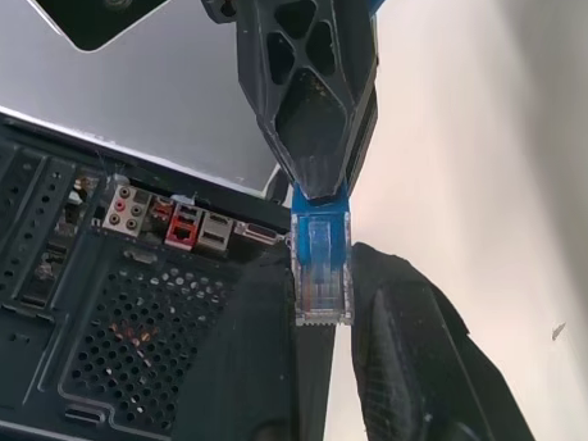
Find the real distance, not the image one, between the spot at [537, 53] and the spot at [141, 269].
A) 252 mm
B) 361 mm
Answer: A) 252 mm
Could you work out the distance between the spot at [199, 380] and the spot at [247, 368] in mm?
Answer: 6 mm
farther from camera: the spot at [247, 368] or the spot at [537, 53]?
A) the spot at [537, 53]
B) the spot at [247, 368]
Answer: A) the spot at [537, 53]
Which one is more in the foreground, the spot at [14, 227] or the spot at [413, 363]?
A) the spot at [14, 227]
B) the spot at [413, 363]
Answer: B) the spot at [413, 363]
Which is nearer to us in this shot, the spot at [199, 380] or the spot at [119, 299]?
A) the spot at [119, 299]
B) the spot at [199, 380]
Answer: B) the spot at [199, 380]
How much distance separates the camera from the spot at [141, 269]?
A) 324 mm
B) 129 mm
C) 204 mm
Answer: A) 324 mm
